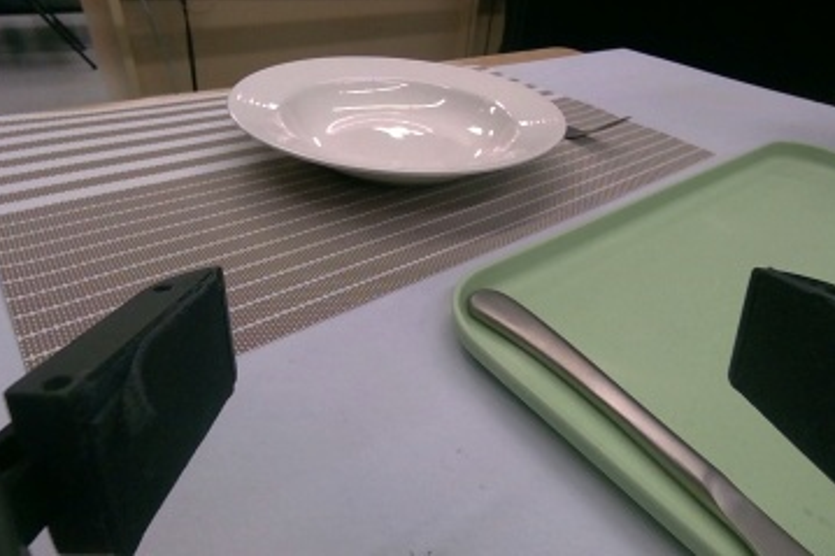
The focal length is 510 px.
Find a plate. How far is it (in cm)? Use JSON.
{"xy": [396, 119], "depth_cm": 37.5}
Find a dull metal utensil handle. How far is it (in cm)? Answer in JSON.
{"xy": [498, 310], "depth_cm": 20.7}
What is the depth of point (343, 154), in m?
0.318
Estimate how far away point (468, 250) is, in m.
0.259
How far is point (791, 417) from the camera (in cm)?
8.4
